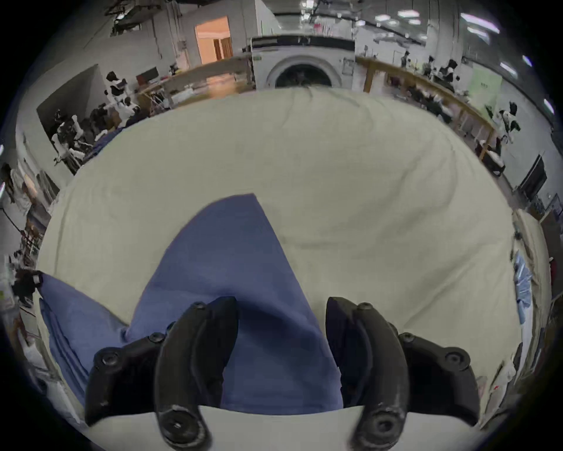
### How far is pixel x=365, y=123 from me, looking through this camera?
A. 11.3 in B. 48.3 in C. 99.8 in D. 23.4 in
A

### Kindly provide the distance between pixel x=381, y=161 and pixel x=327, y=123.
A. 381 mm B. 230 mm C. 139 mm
C

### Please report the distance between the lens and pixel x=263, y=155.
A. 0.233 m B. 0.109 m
A

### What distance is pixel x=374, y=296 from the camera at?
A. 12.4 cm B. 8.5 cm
A

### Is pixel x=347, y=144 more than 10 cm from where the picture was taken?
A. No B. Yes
B

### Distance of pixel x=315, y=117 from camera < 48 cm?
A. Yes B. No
A

